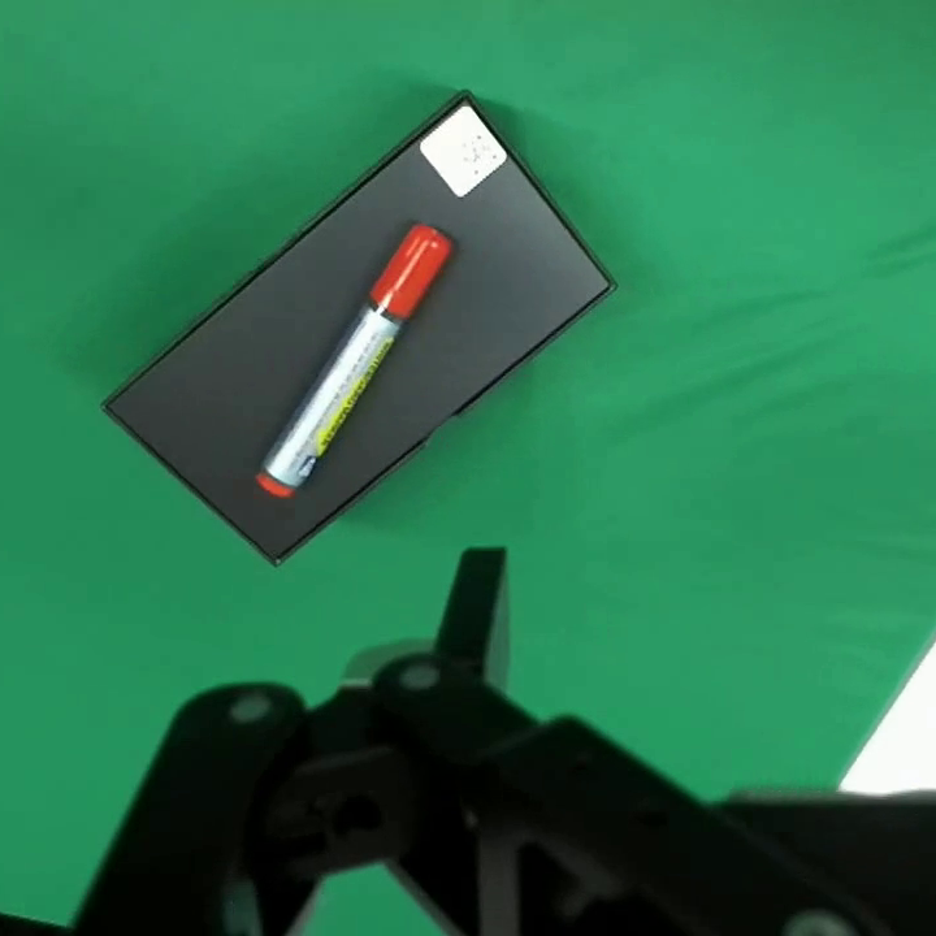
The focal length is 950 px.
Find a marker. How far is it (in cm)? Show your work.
Pixel: (421, 255)
Endpoints: (272, 494), (436, 230)
Apparent span = sqrt((436 - 272)^2 + (494 - 230)^2) = 311 px
Physical span: about 13.1 cm
Distance = focal length * physical span / apparent span = 950 * 13.1 / 311 = 40.0 cm
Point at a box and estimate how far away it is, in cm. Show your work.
Pixel: (207, 404)
Endpoints: (189, 489), (540, 187)
Apparent span = sqrt((540 - 189)^2 + (489 - 187)^2) = 463 px
Physical span: about 19.9 cm
Distance = focal length * physical span / apparent span = 950 * 19.9 / 463 = 40.8 cm
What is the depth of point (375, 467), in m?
0.420
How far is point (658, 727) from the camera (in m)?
0.593
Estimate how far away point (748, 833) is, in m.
0.079
